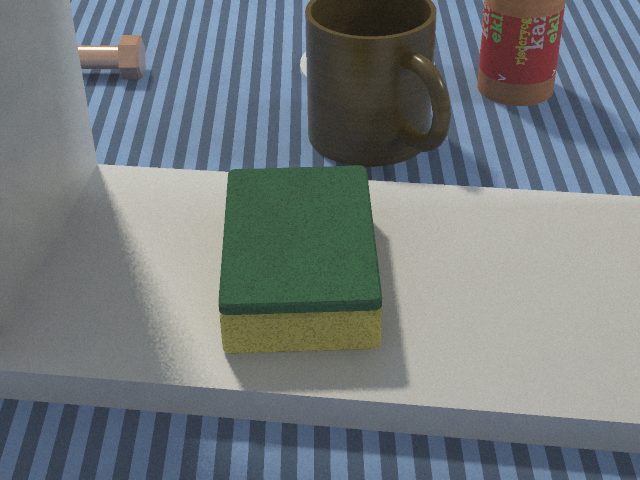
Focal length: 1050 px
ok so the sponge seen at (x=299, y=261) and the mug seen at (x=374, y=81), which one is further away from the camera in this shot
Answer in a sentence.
Measured from the camera, the farther of the sponge seen at (x=299, y=261) and the mug seen at (x=374, y=81) is the mug.
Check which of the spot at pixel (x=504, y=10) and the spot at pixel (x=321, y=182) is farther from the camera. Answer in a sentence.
Of the spot at pixel (x=504, y=10) and the spot at pixel (x=321, y=182), the more remote from the camera is the spot at pixel (x=504, y=10).
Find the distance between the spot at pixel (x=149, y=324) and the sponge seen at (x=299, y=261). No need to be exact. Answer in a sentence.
Measured point to point, the spot at pixel (x=149, y=324) and the sponge seen at (x=299, y=261) are 3 inches apart.
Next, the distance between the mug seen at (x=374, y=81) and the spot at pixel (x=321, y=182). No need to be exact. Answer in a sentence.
distance from the mug seen at (x=374, y=81) to the spot at pixel (x=321, y=182) is roughly 4 inches
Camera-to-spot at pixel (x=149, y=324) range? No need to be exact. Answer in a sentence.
From the lens, the spot at pixel (x=149, y=324) is about 18 inches away.
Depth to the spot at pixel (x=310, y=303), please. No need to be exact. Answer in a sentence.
Looking through the camera, the spot at pixel (x=310, y=303) is about 17 inches away.
